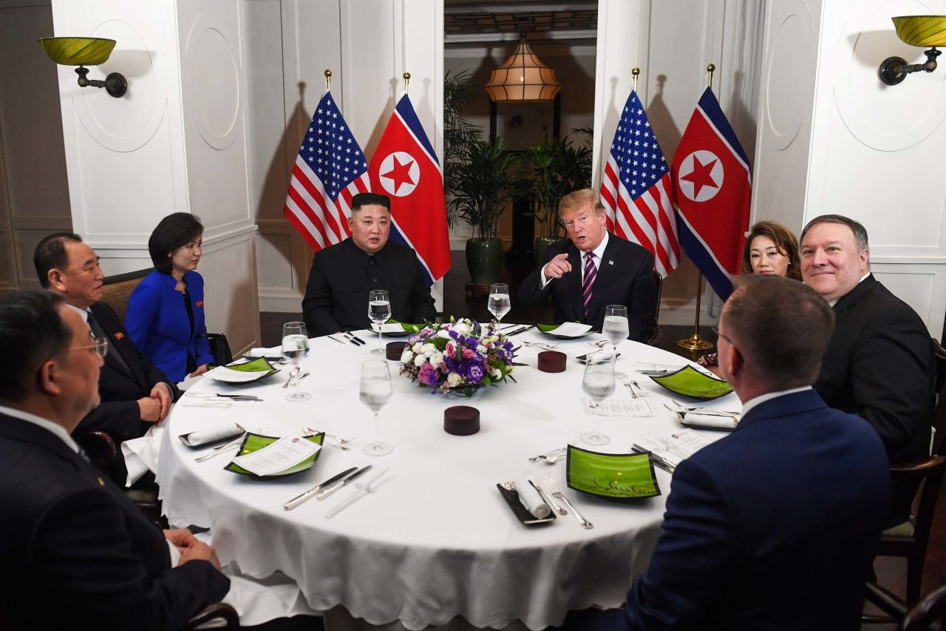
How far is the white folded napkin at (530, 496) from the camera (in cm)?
149.3
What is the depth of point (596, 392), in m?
1.794
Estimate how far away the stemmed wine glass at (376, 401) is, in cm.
168.3
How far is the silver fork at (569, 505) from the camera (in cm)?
156.9
